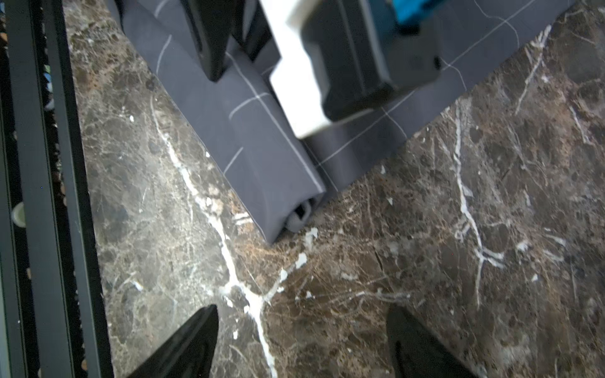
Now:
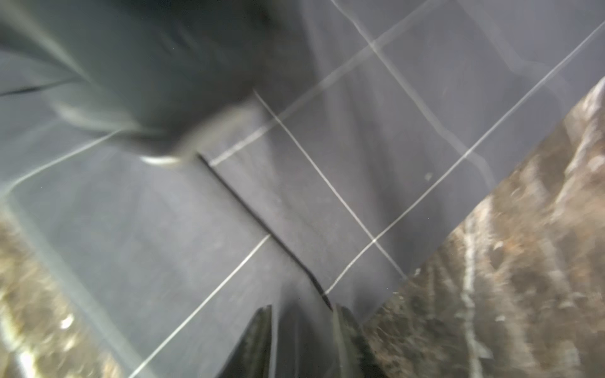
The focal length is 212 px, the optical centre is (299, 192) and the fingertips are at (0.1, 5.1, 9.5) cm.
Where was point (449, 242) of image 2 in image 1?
[444, 123]
